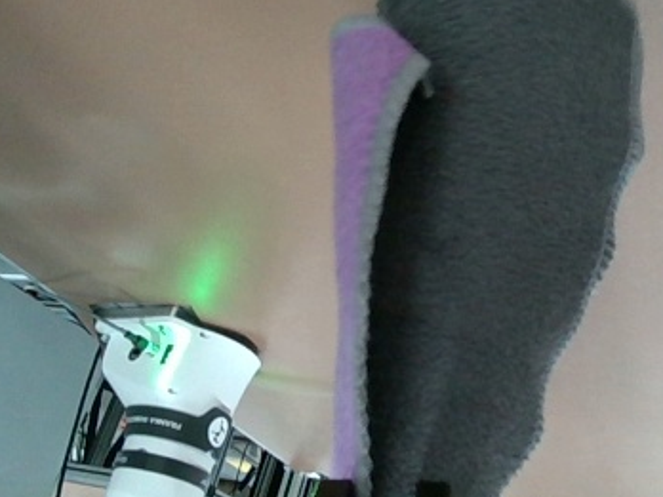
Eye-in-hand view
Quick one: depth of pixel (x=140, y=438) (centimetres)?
The distance between the lens and pixel (x=140, y=438) is 94.0 centimetres.
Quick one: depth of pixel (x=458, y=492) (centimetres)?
The distance between the lens and pixel (x=458, y=492) is 16.0 centimetres.
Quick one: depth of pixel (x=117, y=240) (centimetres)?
The distance between the lens and pixel (x=117, y=240) is 77.9 centimetres.
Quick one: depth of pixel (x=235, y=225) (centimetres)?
The distance between the lens and pixel (x=235, y=225) is 68.3 centimetres.
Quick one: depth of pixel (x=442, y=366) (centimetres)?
The distance between the lens and pixel (x=442, y=366) is 16.2 centimetres.
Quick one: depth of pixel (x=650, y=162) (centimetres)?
The distance between the lens and pixel (x=650, y=162) is 46.1 centimetres.
